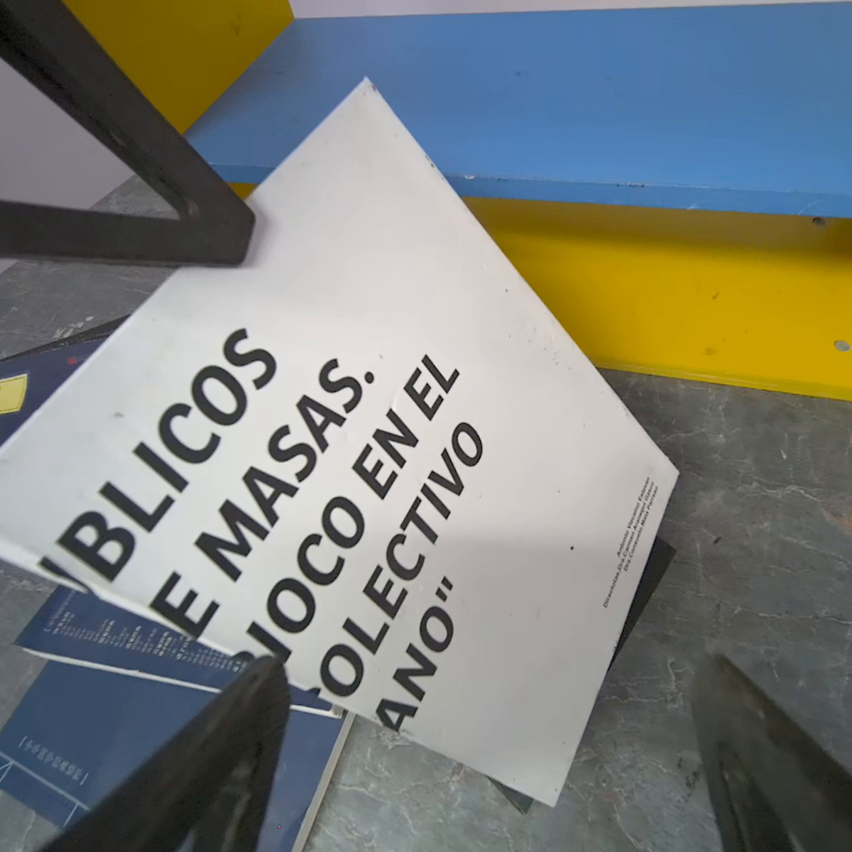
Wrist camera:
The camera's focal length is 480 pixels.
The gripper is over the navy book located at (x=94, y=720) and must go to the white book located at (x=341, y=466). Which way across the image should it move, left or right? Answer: right
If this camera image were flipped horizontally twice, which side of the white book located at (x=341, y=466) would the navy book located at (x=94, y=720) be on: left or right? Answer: left
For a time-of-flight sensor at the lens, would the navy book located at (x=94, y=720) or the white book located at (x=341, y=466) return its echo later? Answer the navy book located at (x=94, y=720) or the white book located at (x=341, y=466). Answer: the navy book
